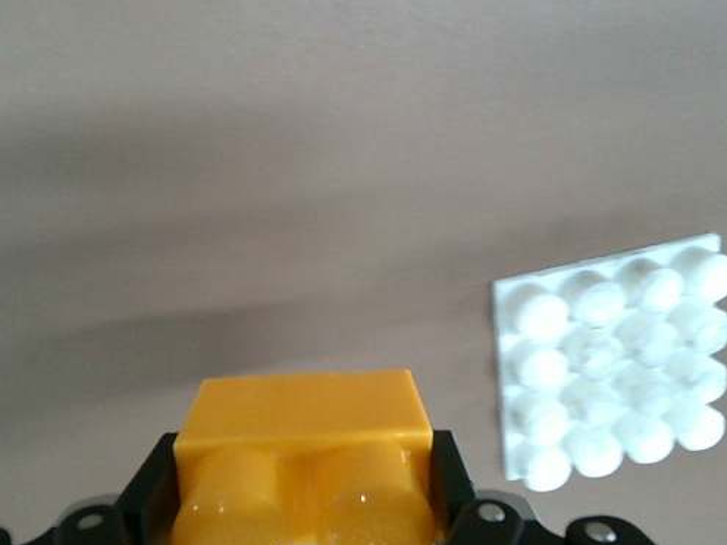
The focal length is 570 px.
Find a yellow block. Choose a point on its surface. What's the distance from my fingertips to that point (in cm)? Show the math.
Where the fingertips would meet: at (309, 455), depth ≈ 16.4 cm
Yellow block: at (313, 457), depth ≈ 13.6 cm
Forward = object depth - fingertip depth = 13.6 - 16.4 = -2.8 cm
Right of the fingertips ≈ 0.3 cm
Down from the fingertips ≈ -1.0 cm
Straight-line distance = sqrt(forward^2 + right^2 + down^2) = sqrt((-2.8)^2 + 0.3^2 + (-1.0)^2) = 3.0 cm
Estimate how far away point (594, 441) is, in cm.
31.2
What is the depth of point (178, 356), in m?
0.275
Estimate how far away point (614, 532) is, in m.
0.101
